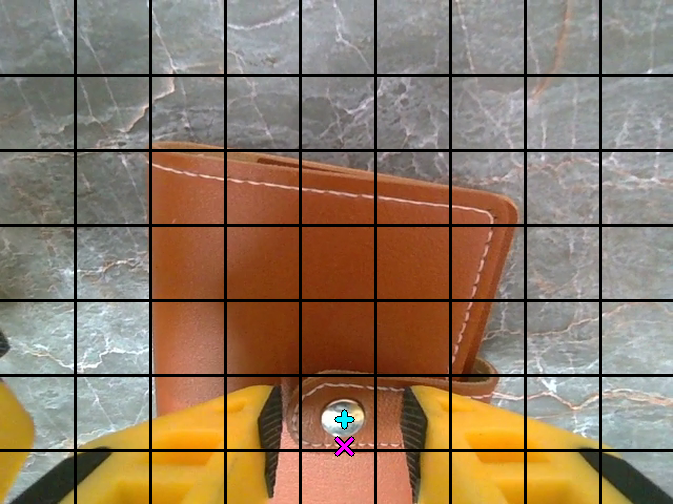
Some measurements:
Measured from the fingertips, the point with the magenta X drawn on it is 0.9 cm away.
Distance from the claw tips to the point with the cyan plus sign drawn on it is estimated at 0.6 cm.
